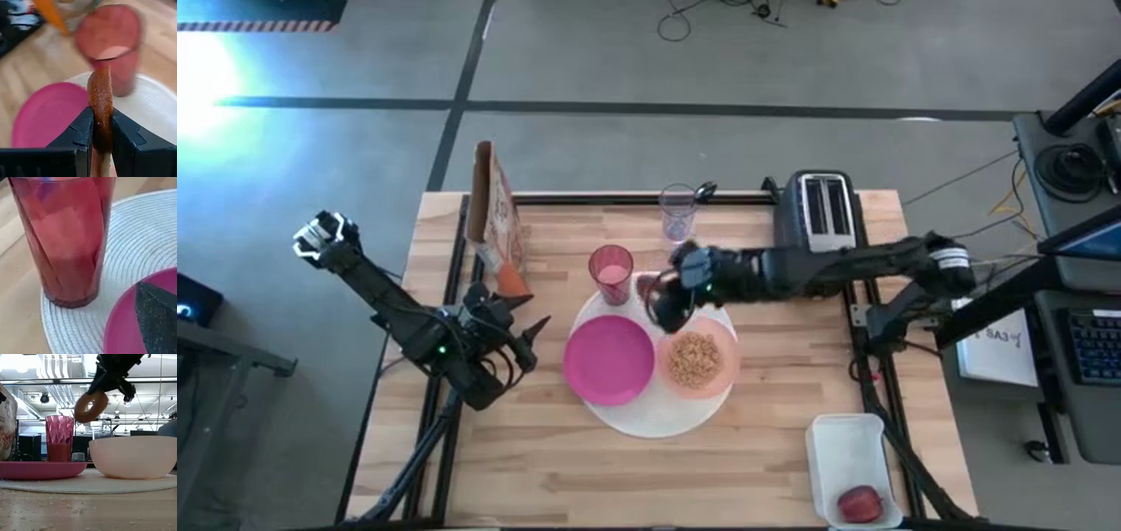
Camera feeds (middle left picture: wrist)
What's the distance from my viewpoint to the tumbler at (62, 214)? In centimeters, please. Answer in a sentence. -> Relative to the camera, the tumbler at (62, 214) sits at a depth of 23.0 cm.
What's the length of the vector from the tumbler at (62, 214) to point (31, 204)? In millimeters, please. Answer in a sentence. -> The 3D distance between the tumbler at (62, 214) and point (31, 204) comes to 25 mm.
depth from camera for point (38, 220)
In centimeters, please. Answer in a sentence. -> The z-distance from the camera to point (38, 220) is 23.7 cm.
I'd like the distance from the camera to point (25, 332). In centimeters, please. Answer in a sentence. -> Measured from the camera, point (25, 332) is 30.9 cm away.
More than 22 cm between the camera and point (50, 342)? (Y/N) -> Y
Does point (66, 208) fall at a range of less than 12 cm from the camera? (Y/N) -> N
